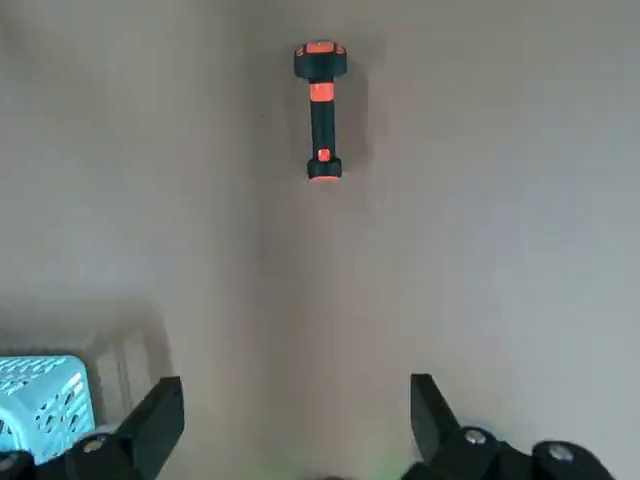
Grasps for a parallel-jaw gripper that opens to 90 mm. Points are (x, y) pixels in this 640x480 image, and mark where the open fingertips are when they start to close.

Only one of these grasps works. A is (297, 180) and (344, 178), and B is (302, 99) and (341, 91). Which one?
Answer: B

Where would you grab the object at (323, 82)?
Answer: [[304, 115], [342, 115]]

